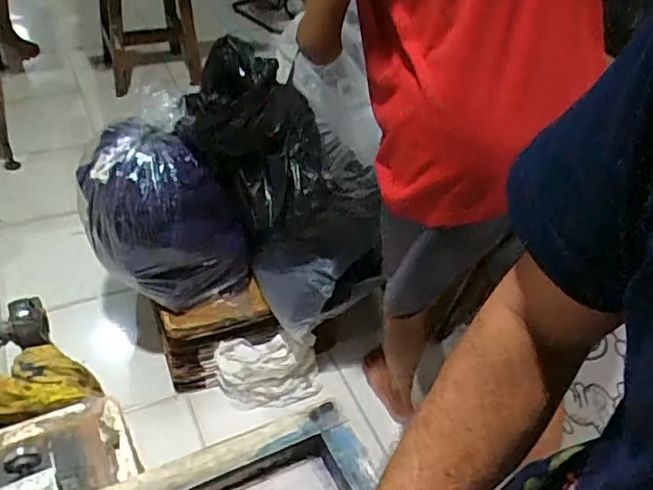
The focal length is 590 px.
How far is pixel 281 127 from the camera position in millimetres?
1305

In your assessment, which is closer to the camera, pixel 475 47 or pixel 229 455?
pixel 229 455

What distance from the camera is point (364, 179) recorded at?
1374 mm

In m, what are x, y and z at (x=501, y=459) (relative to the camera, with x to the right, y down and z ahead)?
(0.120, 0.148, 0.408)

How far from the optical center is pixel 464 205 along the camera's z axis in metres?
0.873

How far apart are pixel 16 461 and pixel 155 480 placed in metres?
0.132

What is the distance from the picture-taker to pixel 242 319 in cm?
147.3

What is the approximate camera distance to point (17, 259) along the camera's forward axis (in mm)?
1839

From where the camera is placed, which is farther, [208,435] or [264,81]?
[208,435]

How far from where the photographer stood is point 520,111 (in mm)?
849

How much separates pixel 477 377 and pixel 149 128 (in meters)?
1.061

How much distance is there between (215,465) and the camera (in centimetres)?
58.9

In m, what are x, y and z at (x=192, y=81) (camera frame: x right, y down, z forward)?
(-0.634, -0.771, 2.794)

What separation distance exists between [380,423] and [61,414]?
1.049 metres

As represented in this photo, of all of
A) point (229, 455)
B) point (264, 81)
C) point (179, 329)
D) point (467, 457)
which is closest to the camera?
point (467, 457)

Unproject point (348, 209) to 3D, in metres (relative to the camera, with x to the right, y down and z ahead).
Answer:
(0.053, -0.086, 1.419)

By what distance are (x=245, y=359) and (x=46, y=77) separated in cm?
144.9

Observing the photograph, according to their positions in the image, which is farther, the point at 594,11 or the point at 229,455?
the point at 594,11

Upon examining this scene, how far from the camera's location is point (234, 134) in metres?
1.287

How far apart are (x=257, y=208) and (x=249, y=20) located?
1588 millimetres

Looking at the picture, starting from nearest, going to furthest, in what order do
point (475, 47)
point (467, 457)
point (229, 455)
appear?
point (467, 457) → point (229, 455) → point (475, 47)

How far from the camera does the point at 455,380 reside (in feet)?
1.379
